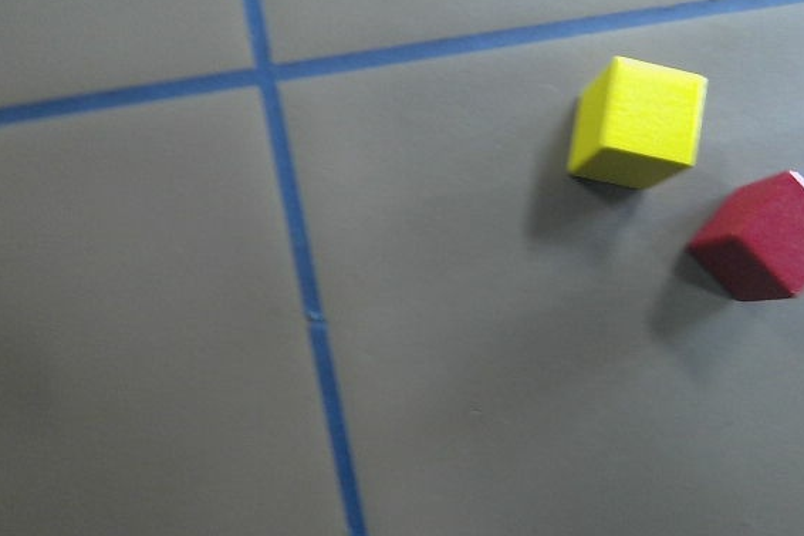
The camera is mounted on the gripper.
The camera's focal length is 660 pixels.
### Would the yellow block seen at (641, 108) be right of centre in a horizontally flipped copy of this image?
no

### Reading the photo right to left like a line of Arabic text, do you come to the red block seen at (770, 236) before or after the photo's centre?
before

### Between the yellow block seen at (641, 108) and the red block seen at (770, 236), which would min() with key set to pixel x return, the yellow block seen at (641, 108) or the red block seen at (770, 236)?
the yellow block

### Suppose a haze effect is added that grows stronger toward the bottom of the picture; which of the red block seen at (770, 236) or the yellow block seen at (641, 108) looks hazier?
the red block

